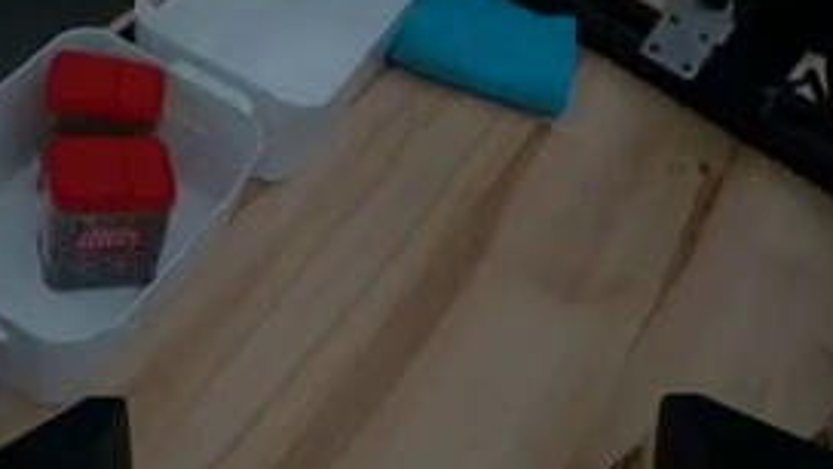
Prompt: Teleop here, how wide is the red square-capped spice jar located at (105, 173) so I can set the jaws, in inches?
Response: 2.4

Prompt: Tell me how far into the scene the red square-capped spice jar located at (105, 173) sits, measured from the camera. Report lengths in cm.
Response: 52.2

